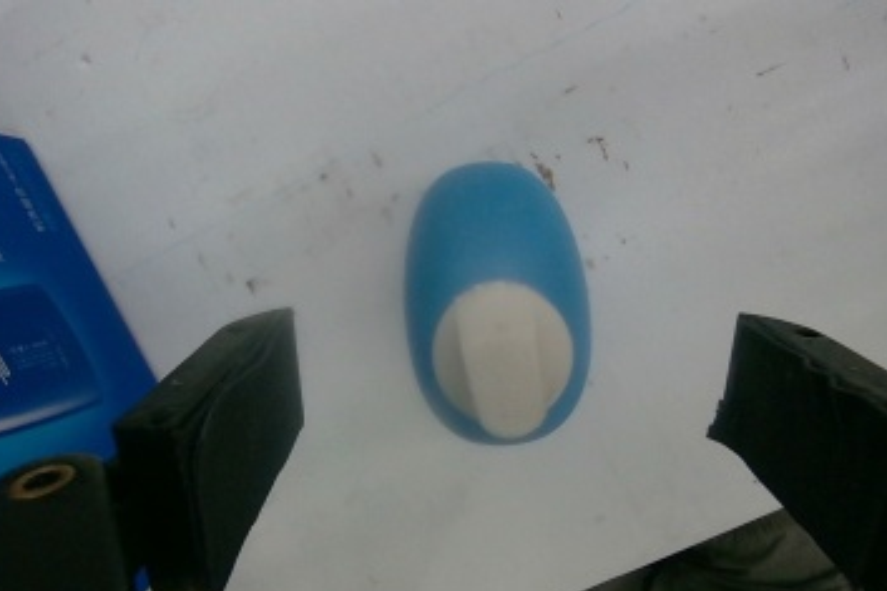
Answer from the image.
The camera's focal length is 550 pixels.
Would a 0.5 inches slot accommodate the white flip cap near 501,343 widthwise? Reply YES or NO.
NO

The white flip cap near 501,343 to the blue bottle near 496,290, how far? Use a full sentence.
A string stretched from the white flip cap near 501,343 to the blue bottle near 496,290 would measure 0.6 inches.

